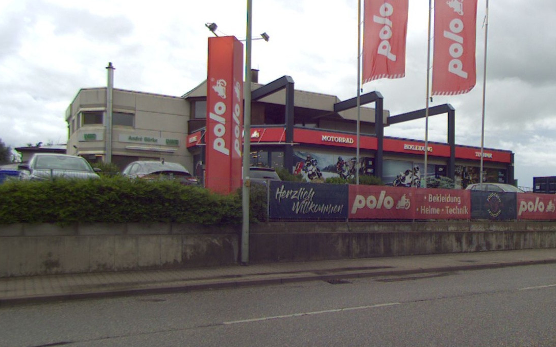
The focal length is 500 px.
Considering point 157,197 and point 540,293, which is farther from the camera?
point 157,197

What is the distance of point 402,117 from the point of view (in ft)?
143

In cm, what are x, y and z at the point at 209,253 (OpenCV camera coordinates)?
(-165, 186, 1229)

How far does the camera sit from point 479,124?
18056 millimetres

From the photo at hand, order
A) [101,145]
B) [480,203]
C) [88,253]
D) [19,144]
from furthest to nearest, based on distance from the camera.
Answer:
[19,144] → [101,145] → [480,203] → [88,253]

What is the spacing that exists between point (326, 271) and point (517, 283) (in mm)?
4013

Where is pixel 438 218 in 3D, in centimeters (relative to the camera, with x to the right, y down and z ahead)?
(522, 139, 1592)

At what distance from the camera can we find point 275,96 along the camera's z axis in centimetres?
3801

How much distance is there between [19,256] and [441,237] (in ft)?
38.3

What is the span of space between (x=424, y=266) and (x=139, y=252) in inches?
272

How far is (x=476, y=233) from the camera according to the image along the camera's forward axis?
16546mm

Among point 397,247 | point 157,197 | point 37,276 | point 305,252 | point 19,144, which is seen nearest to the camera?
point 37,276

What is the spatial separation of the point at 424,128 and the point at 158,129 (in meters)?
23.4

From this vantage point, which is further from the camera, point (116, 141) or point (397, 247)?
point (116, 141)

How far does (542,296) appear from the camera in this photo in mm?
7731

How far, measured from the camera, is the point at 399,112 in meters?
43.8

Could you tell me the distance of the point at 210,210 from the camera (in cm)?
1228

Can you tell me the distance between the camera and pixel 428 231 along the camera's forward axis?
15524 mm

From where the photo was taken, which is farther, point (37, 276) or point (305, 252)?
point (305, 252)

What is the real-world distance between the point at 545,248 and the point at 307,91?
25175 millimetres

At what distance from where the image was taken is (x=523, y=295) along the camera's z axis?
8.09 m

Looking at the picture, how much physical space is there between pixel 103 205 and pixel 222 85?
4.37m

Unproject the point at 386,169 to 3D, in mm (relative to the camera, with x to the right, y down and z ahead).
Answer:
(7891, -317, 36147)
